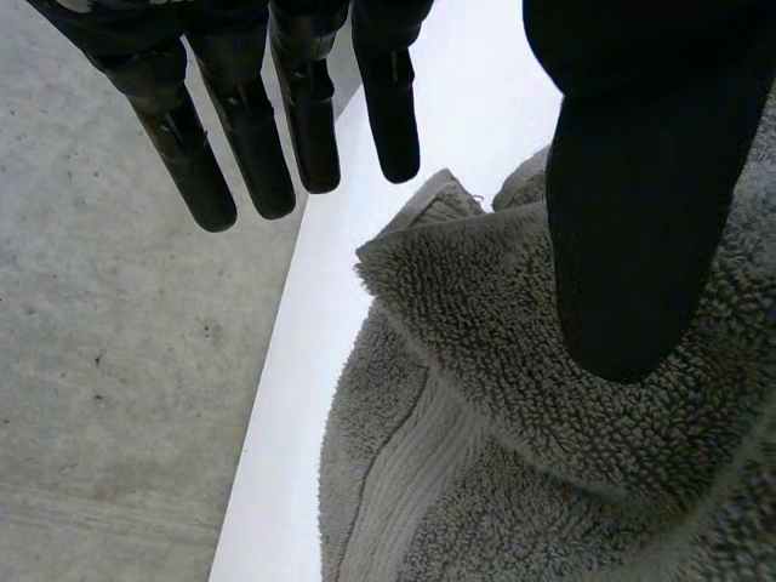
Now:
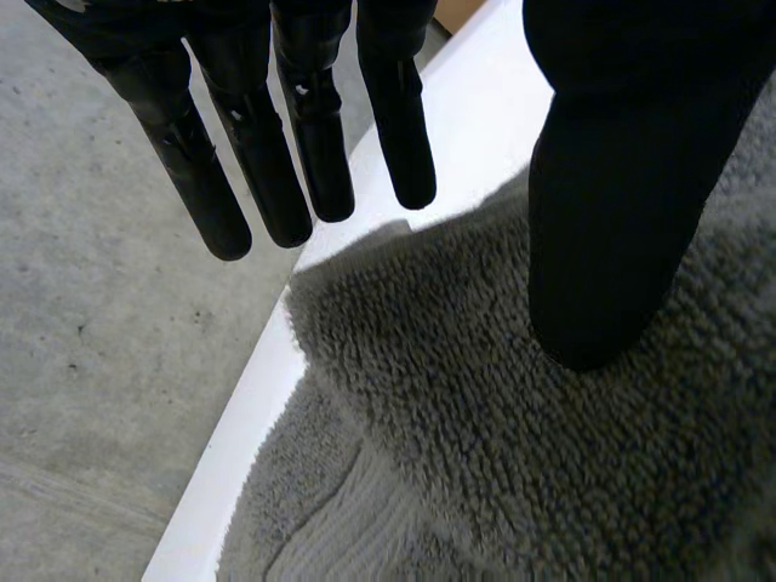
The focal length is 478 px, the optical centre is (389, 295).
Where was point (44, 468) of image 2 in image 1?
[92, 498]
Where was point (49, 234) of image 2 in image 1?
[48, 274]
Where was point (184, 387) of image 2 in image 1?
[209, 399]
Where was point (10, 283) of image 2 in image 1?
[21, 327]
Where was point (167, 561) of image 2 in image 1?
[232, 562]
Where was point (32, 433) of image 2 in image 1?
[73, 467]
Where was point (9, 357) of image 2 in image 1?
[35, 398]
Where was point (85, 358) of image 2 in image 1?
[108, 387]
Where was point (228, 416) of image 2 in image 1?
[257, 419]
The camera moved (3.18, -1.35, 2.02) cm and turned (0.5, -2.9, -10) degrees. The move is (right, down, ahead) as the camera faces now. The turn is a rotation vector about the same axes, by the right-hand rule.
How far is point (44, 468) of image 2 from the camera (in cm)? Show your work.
Same point in image 1: (92, 498)
Lens distortion: small
Corrected for the turn = (92, 498) rotated by (-0.5, 2.9, 10) degrees = (94, 445)
Parallax in x = 94 − 44 = 50 px
Pixels from centre = 94 − 389 = -295 px
Depth = (focal length × move right − pixels from centre × move ahead) ÷ parallax = (478 × 3.18 − (-295) × 2.02) ÷ 50 = (1520.04 − (-595.9)) ÷ 50 = 2115.94 ÷ 50 = 42.3 cm
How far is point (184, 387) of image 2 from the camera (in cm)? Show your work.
Same point in image 1: (209, 399)
Lens distortion: small
Corrected for the turn = (209, 399) rotated by (-0.5, 2.9, 10) degrees = (220, 371)
Parallax in x = 220 − 184 = 36 px
Pixels from centre = 220 − 389 = -169 px
Depth = (focal length × move right − pixels from centre × move ahead) ÷ parallax = (478 × 3.18 − (-169) × 2.02) ÷ 36 = (1520.04 − (-341.38)) ÷ 36 = 1861.42 ÷ 36 = 51.7 cm
